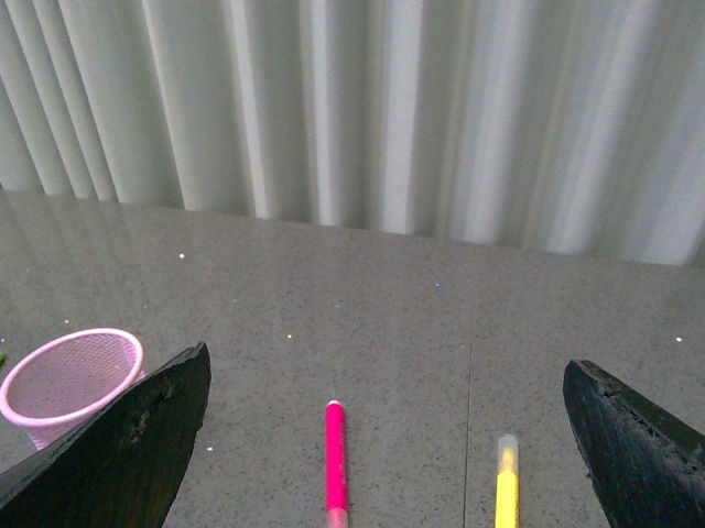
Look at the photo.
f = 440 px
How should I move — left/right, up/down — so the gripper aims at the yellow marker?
11.0 centimetres right / 23.0 centimetres down
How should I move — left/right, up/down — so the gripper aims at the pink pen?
2.0 centimetres left / 23.1 centimetres down
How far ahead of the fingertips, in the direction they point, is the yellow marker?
13.4 centimetres
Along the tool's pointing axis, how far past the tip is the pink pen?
12.3 centimetres
